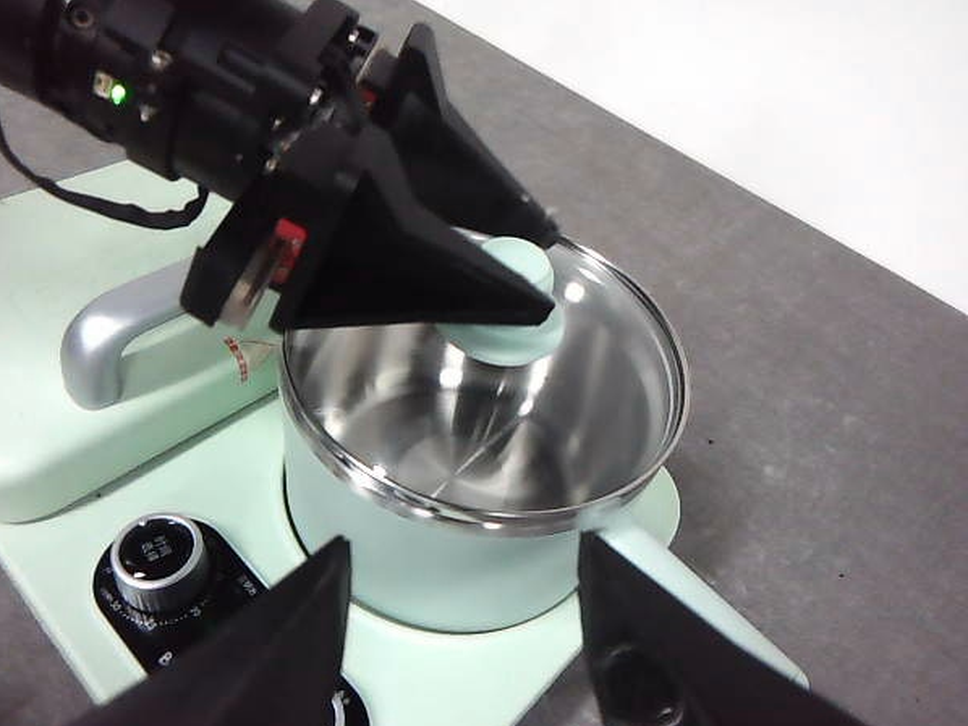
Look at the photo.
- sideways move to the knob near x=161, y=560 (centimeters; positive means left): 11.5
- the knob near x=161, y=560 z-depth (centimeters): 27.7
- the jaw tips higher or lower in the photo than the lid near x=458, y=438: lower
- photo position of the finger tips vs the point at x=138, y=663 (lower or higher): higher
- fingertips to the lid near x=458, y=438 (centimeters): 19.9
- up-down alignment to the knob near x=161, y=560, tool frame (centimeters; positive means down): 9.0
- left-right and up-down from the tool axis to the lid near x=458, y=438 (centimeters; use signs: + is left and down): 0.2, 6.7
